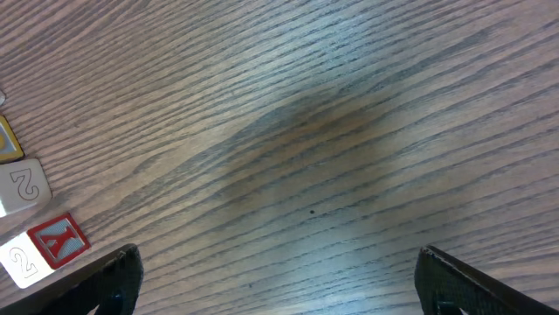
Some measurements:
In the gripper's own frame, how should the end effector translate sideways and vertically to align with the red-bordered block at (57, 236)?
left 0.142 m / down 0.051 m

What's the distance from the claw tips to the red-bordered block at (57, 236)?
0.167 m

